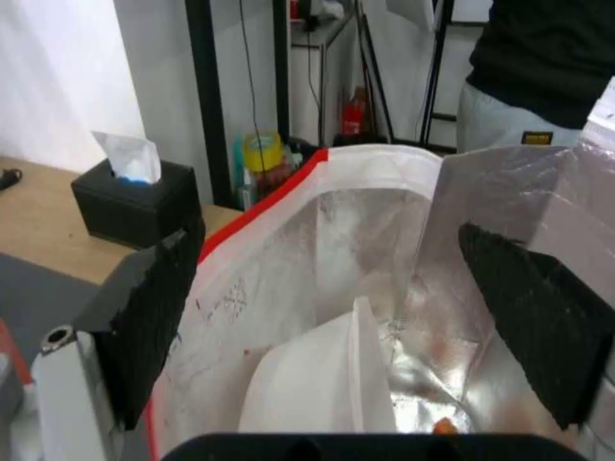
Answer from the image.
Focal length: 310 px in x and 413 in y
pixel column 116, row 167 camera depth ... 590 millimetres
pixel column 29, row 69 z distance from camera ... 707 millimetres
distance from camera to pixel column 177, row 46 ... 732 millimetres
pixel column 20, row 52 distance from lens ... 692 millimetres
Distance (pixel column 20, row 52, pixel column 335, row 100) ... 1645 millimetres
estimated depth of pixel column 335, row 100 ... 2072 millimetres
